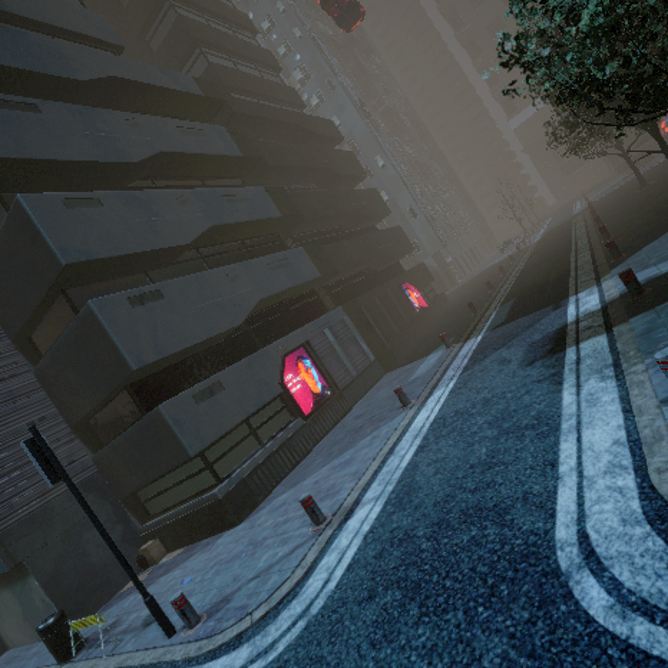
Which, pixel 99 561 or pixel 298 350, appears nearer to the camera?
pixel 99 561

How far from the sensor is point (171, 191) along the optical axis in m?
15.1

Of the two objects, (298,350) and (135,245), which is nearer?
(135,245)

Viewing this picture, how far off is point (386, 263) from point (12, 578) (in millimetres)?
23781

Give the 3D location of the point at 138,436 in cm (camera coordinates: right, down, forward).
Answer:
(-509, 268, 1152)

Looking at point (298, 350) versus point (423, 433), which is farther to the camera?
point (298, 350)

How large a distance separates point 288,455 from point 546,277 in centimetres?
1234

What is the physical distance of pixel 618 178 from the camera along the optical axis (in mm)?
51435

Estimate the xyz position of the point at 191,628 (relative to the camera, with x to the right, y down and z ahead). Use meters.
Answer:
(-2.19, 4.52, 6.63)

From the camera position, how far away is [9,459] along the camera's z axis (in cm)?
1130

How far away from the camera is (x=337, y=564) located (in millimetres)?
6060

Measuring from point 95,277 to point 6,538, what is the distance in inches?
272

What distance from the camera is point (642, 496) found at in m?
4.05

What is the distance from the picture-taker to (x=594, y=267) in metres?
14.9

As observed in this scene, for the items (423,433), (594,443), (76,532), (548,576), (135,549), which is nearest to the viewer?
(548,576)

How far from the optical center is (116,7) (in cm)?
2701

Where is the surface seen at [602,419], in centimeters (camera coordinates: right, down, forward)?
(325, 105, 566)

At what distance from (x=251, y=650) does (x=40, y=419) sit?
10231mm

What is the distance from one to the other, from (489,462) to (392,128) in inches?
2741

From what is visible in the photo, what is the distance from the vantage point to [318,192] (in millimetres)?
25035

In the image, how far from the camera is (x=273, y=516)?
974cm

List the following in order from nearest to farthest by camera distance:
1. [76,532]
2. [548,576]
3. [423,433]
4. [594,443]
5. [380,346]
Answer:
1. [548,576]
2. [594,443]
3. [423,433]
4. [76,532]
5. [380,346]

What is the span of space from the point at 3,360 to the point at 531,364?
13531 mm
